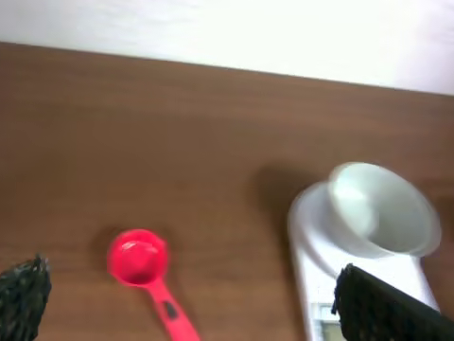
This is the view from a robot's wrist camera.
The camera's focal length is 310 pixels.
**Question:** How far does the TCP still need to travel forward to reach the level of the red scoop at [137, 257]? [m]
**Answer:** Roughly 0.191 m ahead of the tips.

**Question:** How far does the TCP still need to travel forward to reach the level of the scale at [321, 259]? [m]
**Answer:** Roughly 0.198 m ahead of the tips.

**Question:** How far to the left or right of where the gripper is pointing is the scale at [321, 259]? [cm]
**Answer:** It comes to 14.0 cm to the right.

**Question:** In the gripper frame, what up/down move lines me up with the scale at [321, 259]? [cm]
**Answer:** In gripper coordinates, the vertical correction needed to align with the scale at [321, 259] is 17.0 cm down.

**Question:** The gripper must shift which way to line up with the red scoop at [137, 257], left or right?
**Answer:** It's left for the red scoop at [137, 257].

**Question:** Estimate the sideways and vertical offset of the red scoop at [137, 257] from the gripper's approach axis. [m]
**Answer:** You'd move 0.066 m to the left and 0.161 m down.

